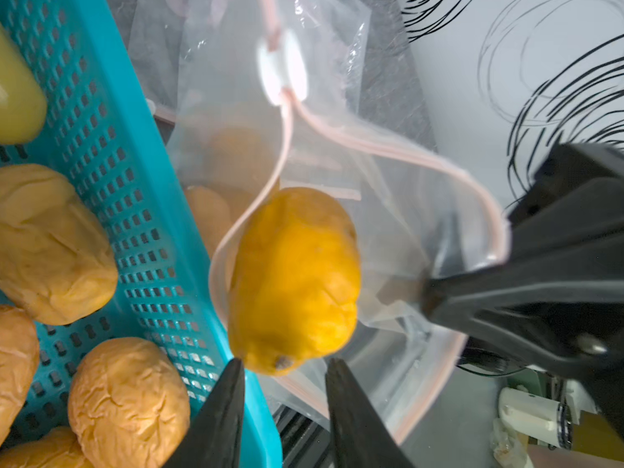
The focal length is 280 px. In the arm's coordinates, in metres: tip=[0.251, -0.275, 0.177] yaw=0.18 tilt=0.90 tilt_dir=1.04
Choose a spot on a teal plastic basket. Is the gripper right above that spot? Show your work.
Teal plastic basket: pixel (129, 140)
Spot straight below the gripper: (257, 365)
Gap right in the image ~ -0.043 m
Gap up in the image ~ 0.091 m
Image right, in the arm's axes = (cos(yaw), sin(yaw)) = (cos(0.18), sin(0.18)) = (0.984, 0.179)
Image up, in the arm's axes = (-sin(yaw), cos(yaw)) = (-0.179, 0.984)
Move = gap right * image right + gap up * image up = -0.043 * (0.984, 0.179) + 0.091 * (-0.179, 0.984) = (-0.059, 0.082) m
Goal = tip + move = (0.251, -0.275) + (-0.059, 0.082) = (0.192, -0.193) m
Length of the move = sqrt((-0.059)**2 + 0.082**2) = 0.101 m
Lined up (within 0.02 m)? 0.101 >= 0.02, so no
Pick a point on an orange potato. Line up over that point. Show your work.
Orange potato: pixel (294, 271)
Spot straight below the gripper: (257, 365)
Gap right in the image ~ 0.006 m
Gap up in the image ~ 0.033 m
Image right, in the arm's axes = (cos(yaw), sin(yaw)) = (cos(0.18), sin(0.18)) = (0.984, 0.179)
Image up, in the arm's axes = (-sin(yaw), cos(yaw)) = (-0.179, 0.984)
Move = gap right * image right + gap up * image up = 0.006 * (0.984, 0.179) + 0.033 * (-0.179, 0.984) = (0.000, 0.034) m
Goal = tip + move = (0.251, -0.275) + (0.000, 0.034) = (0.251, -0.241) m
Length of the move = sqrt(0.000**2 + 0.034**2) = 0.034 m
Lined up before moving (within 0.02 m)? 0.034 >= 0.02, so no
